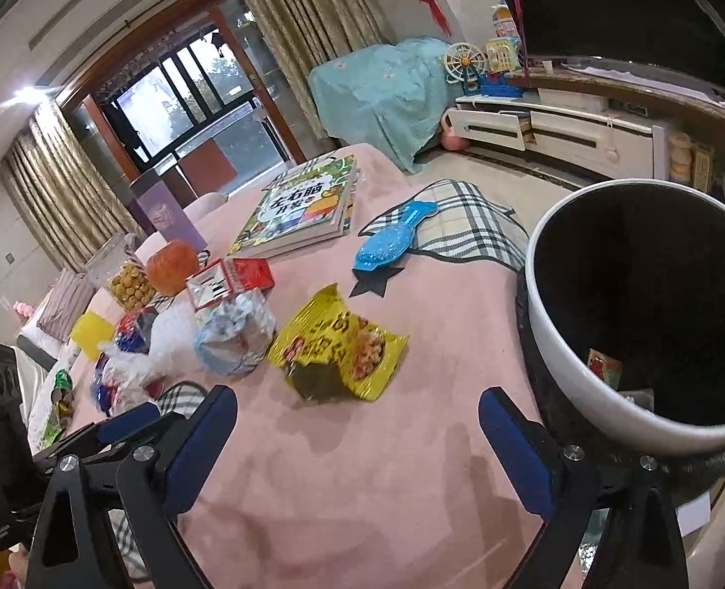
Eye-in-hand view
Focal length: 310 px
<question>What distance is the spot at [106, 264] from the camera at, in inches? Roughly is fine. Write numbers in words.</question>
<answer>Seventeen inches</answer>
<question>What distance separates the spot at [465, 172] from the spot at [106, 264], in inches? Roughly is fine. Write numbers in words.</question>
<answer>Fifty-nine inches</answer>
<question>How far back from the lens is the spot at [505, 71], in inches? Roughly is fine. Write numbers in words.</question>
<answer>Forty-three inches</answer>
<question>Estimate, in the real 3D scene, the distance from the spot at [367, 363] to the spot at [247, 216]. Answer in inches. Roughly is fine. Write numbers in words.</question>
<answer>Eighteen inches</answer>
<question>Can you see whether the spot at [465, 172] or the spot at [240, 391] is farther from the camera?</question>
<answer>The spot at [465, 172]</answer>
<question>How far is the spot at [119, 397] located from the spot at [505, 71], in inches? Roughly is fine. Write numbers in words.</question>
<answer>Sixty-eight inches</answer>
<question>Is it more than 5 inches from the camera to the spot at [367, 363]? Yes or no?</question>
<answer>Yes</answer>
